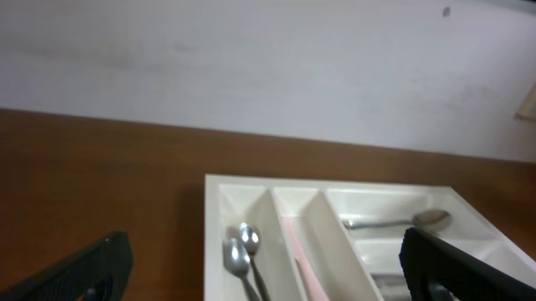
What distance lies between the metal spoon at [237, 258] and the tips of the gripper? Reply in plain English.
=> The metal spoon at [237, 258] sits 25.7 centimeters from the gripper's fingertips.
